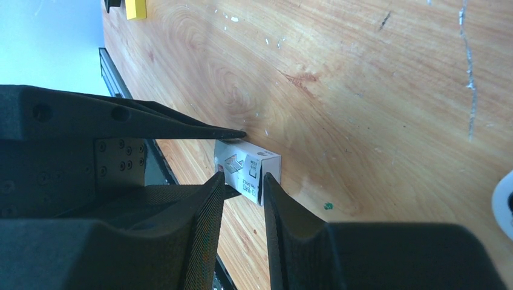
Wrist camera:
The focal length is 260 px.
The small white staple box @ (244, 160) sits 16 centimeters from the camera.
